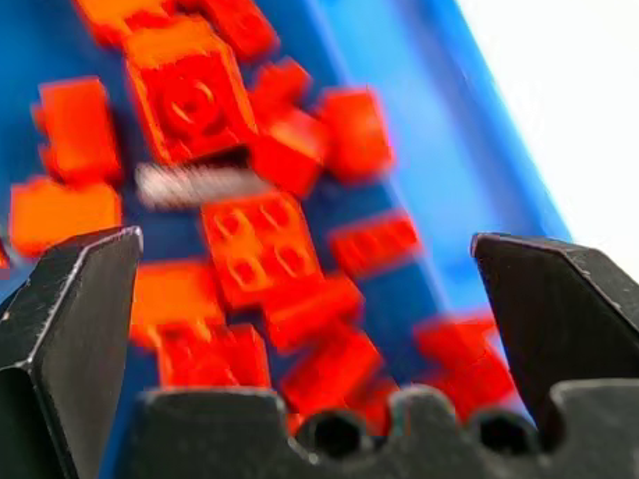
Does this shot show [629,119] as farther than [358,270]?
Yes

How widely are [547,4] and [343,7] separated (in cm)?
10.2

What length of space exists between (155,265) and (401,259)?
81mm

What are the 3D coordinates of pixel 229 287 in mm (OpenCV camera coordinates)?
(-26, 14, 157)

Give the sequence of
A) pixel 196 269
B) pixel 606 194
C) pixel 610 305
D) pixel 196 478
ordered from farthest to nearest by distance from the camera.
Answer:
1. pixel 606 194
2. pixel 196 269
3. pixel 610 305
4. pixel 196 478

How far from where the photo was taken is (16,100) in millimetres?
175

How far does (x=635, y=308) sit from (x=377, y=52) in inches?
5.45

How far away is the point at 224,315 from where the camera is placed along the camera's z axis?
162 mm

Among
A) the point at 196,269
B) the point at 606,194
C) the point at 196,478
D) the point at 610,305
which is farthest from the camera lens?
the point at 606,194

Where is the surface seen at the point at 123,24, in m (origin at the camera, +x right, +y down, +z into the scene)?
(-0.066, -0.073, 0.180)

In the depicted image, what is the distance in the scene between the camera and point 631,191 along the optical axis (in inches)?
8.85

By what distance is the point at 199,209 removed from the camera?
0.178 meters

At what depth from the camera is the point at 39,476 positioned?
0.064 meters

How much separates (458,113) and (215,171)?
0.076 metres

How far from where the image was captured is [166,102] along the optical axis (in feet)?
0.524

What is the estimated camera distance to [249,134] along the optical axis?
0.168 m

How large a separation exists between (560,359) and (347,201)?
11.7 cm

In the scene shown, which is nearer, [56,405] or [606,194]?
[56,405]

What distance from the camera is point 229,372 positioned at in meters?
0.152

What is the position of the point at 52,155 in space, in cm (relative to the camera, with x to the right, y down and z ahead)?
(-8.2, -2.6, 16.3)

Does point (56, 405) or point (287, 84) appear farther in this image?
point (287, 84)

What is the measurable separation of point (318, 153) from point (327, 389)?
72mm

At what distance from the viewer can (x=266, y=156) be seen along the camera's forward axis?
174 mm
